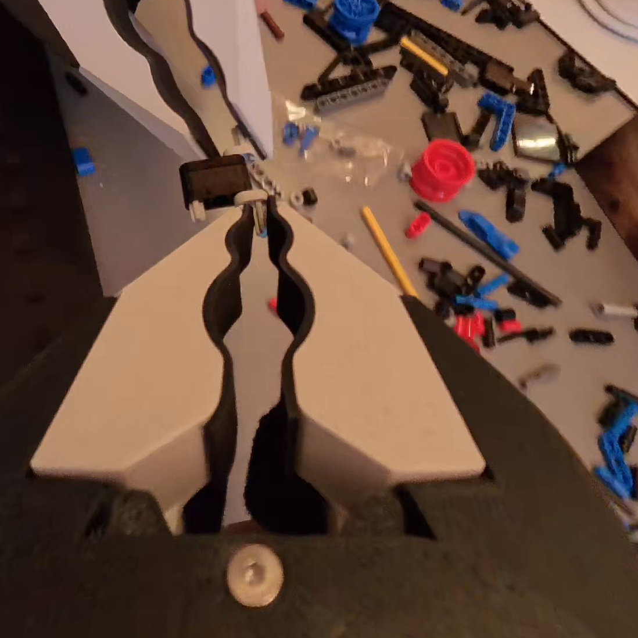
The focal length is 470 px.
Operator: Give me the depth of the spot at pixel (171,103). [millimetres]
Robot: I'd estimate 150 millimetres.
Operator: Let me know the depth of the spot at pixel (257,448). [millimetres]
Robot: 212 millimetres from the camera.
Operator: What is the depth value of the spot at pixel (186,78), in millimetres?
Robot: The spot at pixel (186,78) sits about 259 millimetres away.
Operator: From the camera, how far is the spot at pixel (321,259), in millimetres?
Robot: Maybe 106 millimetres.
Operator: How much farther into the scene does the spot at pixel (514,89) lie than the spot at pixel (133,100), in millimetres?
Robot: 177 millimetres more distance.
